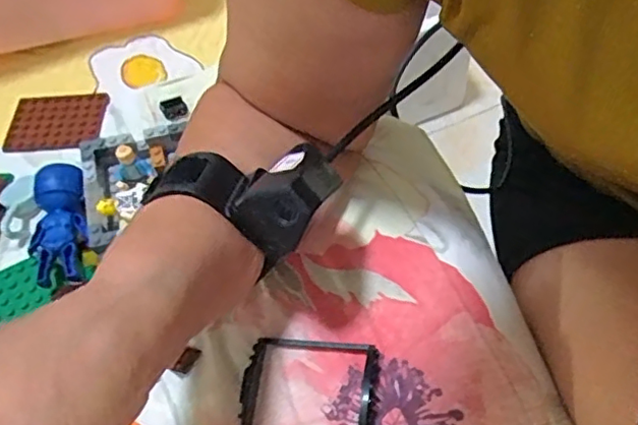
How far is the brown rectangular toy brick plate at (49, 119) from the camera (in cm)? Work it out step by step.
Endpoints: (8, 127), (103, 121)
Actual span ≈ 6.7 cm
Apparent span = √((103 - 8)² + (127 - 121)²) = 95 px
Focal length ≈ 600 px
Depth = focal length · actual span / apparent span = 600 · 6.7 / 95 = 42.3 cm
